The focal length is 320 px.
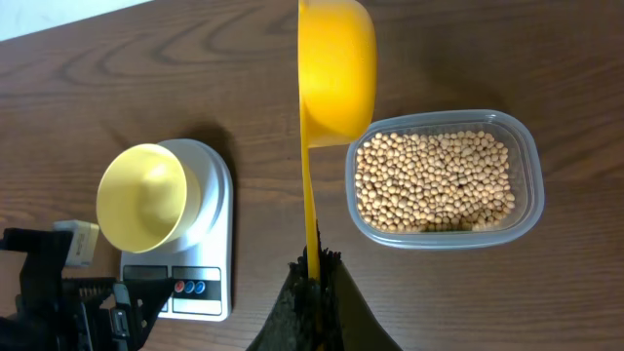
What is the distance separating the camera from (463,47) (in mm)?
368

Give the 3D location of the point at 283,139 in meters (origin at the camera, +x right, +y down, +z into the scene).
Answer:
(-0.033, -0.043, 0.404)

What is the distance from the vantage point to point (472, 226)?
28.8cm

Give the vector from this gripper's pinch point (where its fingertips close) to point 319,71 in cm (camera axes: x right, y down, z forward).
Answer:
(0.4, -7.1, 1.6)

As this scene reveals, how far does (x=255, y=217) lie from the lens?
392 mm

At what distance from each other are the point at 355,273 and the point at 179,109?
13.04 inches

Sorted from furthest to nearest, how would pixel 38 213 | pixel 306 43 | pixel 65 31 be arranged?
pixel 65 31, pixel 38 213, pixel 306 43

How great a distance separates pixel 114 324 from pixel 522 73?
19.20 inches

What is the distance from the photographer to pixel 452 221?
0.288 metres

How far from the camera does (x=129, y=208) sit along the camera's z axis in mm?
380

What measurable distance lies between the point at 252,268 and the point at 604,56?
449mm

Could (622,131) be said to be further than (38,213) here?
No

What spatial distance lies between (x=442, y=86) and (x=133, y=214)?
396 mm

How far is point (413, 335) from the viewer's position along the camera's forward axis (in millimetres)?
321

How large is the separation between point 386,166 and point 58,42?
2.049 feet

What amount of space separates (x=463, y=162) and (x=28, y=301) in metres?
0.416

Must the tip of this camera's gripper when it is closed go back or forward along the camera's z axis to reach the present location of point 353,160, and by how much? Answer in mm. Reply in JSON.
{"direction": "forward", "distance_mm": 206}

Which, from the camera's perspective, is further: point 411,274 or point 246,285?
point 246,285

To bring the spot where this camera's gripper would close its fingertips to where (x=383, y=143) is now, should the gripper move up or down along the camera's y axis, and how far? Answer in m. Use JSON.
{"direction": "up", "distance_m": 0.064}

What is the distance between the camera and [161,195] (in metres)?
0.390

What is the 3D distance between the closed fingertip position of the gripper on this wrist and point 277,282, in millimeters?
292

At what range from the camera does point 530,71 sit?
344 millimetres

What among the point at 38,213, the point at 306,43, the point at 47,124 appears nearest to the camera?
the point at 306,43

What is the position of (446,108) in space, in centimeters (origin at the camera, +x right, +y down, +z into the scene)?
(15.6, -7.4, 35.9)

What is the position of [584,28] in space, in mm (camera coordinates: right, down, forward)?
(298, -157, 339)

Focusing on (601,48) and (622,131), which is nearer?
(622,131)

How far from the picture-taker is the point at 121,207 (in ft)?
1.229
